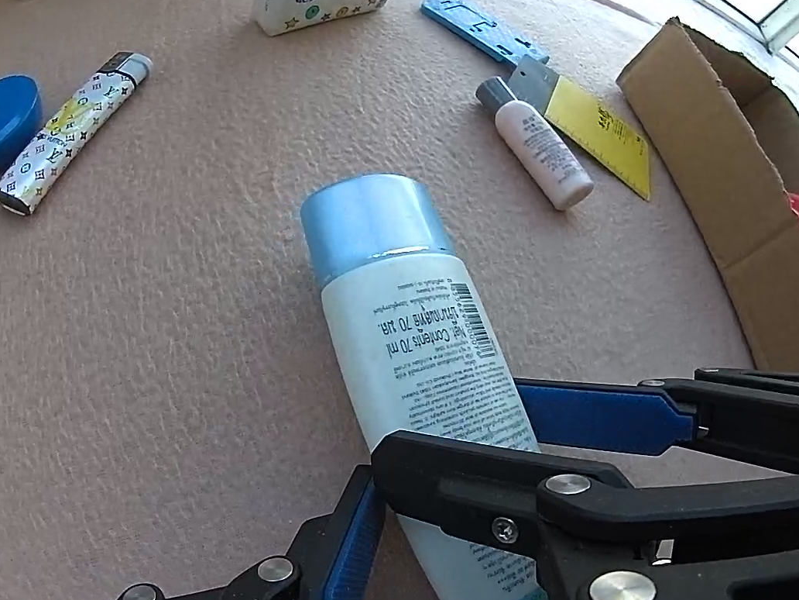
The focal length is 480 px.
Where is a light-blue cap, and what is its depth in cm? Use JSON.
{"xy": [362, 220], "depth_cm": 12.0}
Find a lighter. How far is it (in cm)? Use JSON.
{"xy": [121, 70], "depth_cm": 12.5}
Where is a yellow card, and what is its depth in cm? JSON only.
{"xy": [574, 112], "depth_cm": 22.9}
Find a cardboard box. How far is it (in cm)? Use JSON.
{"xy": [732, 143], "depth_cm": 20.9}
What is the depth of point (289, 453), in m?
0.125
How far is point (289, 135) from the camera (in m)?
0.159
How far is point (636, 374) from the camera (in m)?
0.190
